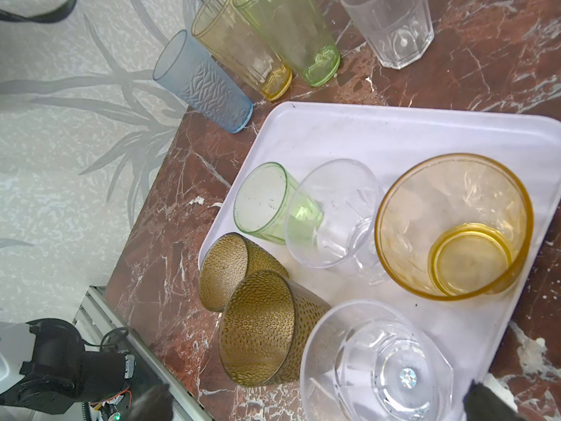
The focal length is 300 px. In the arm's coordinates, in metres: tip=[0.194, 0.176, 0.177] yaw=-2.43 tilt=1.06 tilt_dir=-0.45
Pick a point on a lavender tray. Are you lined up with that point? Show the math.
Lavender tray: at (406, 125)
Spot straight below the gripper: (444, 393)
Offset right in the picture: about 0.001 m
Offset up in the picture: about 0.240 m
Picture right, in the arm's axes = (cos(yaw), sin(yaw)) = (cos(-2.43), sin(-2.43)) = (-0.757, -0.653)
Picture up, in the arm's axes = (-sin(yaw), cos(yaw)) = (0.653, -0.757)
Move = offset right * picture right + offset up * picture up = 0.001 * (-0.757, -0.653) + 0.240 * (0.653, -0.757) = (0.156, -0.182) m
Goal = tip + move = (0.194, 0.176) + (0.156, -0.182) = (0.350, -0.006) m
Distance to move = sqrt(0.156^2 + (-0.182)^2) = 0.240 m
Lined up (within 0.02 m)? 0.240 >= 0.02, so no
